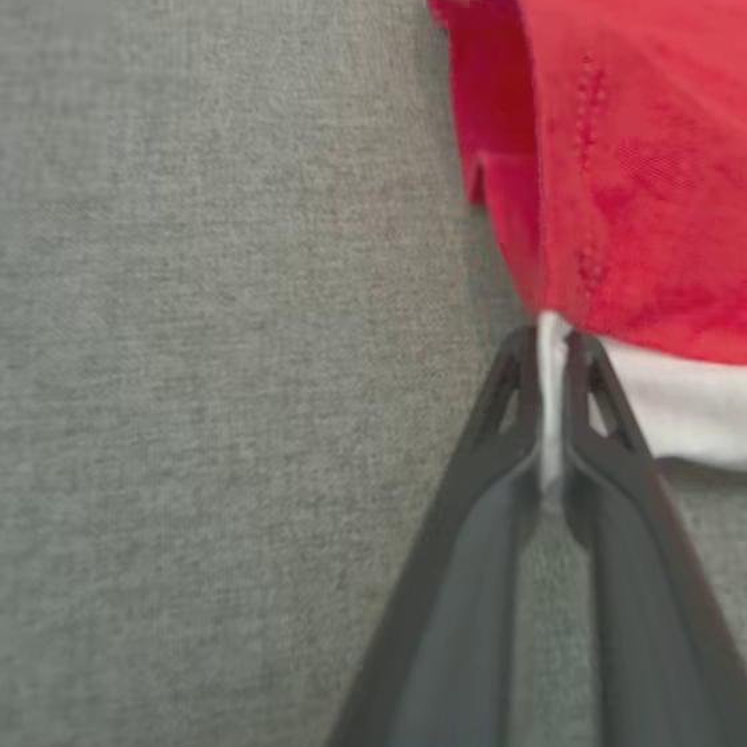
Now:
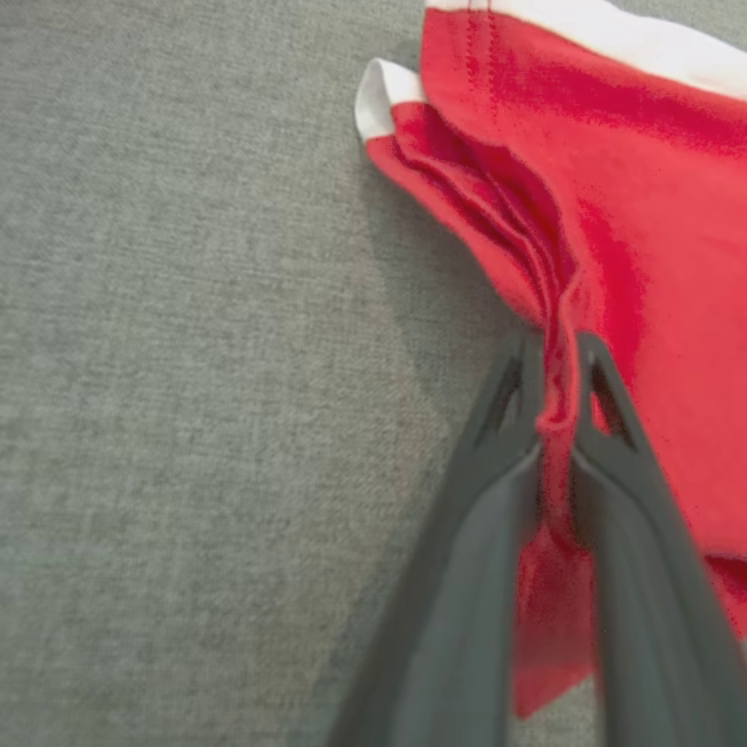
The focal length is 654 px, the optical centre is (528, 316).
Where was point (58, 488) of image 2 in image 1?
[32, 91]
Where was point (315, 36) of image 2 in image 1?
out of view
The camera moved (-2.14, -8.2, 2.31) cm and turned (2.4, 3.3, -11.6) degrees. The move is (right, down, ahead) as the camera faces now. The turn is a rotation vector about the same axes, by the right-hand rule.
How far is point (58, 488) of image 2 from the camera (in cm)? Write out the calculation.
In image 1: (32, 91)
Lens distortion: too large to triangulate
Estimated depth ≈ 9.4 cm
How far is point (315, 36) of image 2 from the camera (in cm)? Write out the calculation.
In image 1: out of view, so can't triangulate
Estimated depth ≈ 16.1 cm
